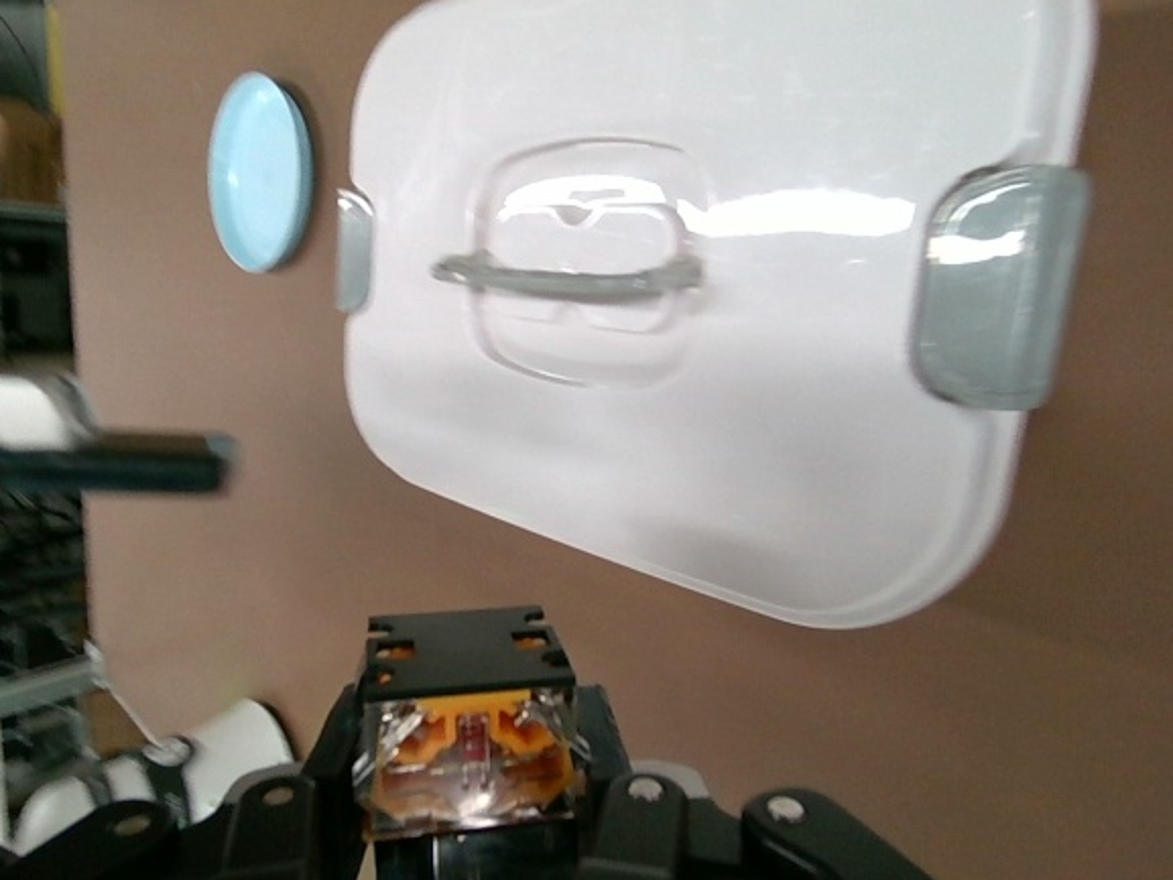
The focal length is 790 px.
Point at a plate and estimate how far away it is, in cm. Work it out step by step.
Position in the image: (263, 155)
Endpoints: (260, 74), (260, 271)
Span in pixels = 271 - 74 = 197 px
Physical span ≈ 18.7 cm
Distance = focal length × physical span / span in pixels = 790 × 18.7 / 197 = 75.0 cm
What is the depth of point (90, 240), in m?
1.193
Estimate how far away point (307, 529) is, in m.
0.804
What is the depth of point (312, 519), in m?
0.799
